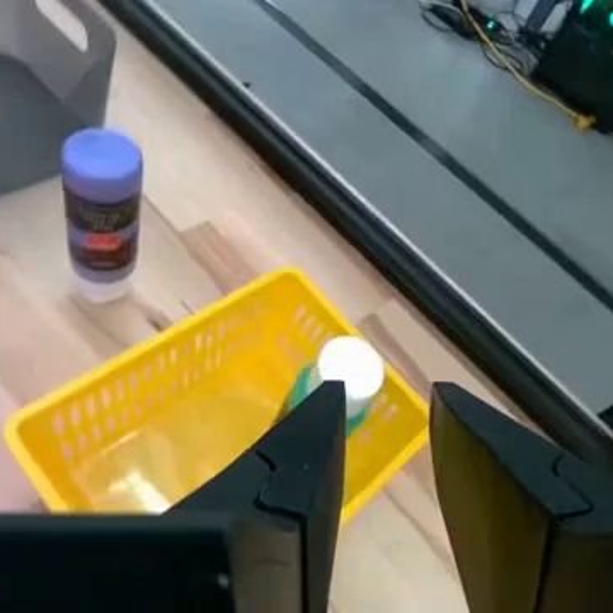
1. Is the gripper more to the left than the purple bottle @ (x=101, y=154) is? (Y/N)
N.
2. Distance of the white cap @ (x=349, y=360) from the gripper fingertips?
About 10.9 cm.
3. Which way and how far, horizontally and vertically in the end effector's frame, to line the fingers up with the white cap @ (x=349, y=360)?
Left: 0.6 cm, down: 4.0 cm.
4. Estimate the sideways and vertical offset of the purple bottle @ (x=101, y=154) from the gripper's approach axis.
Left: 11.3 cm, up: 3.5 cm.
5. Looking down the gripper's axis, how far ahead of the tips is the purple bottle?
About 15.1 cm.
